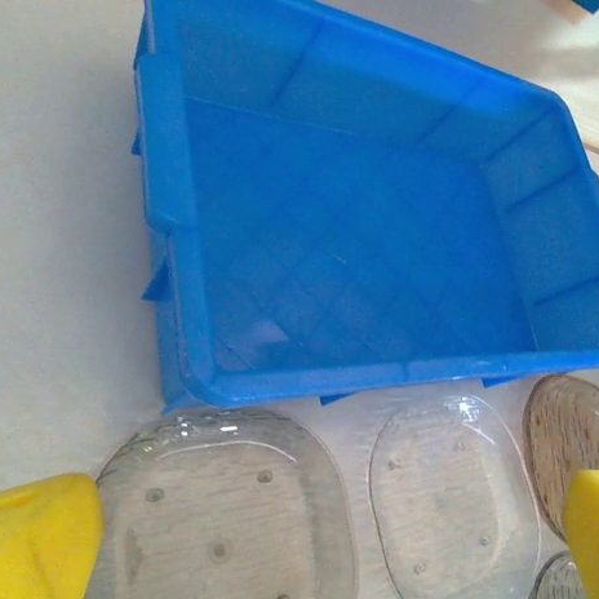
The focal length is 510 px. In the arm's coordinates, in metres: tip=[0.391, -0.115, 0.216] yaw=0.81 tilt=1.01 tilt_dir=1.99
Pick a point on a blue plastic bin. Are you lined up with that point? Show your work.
Blue plastic bin: at (378, 209)
Where the gripper would land if it went straight down: (123, 533)
Error right in the image: about 0.158 m
Error up in the image: about 0.242 m
Image right, in the arm's axes = (cos(yaw), sin(yaw)) = (cos(0.81), sin(0.81)) = (0.689, 0.724)
Image up, in the arm's axes = (-sin(yaw), cos(yaw)) = (-0.724, 0.689)
Move = error right * image right + error up * image up = 0.158 * (0.689, 0.724) + 0.242 * (-0.724, 0.689) = (-0.066, 0.281) m
New position = tip + move = (0.391, -0.115) + (-0.066, 0.281) = (0.325, 0.166) m
Length of the move = sqrt((-0.066)^2 + 0.281^2) = 0.289 m
Lined up (within 0.02 m)? 0.289 >= 0.02, so no
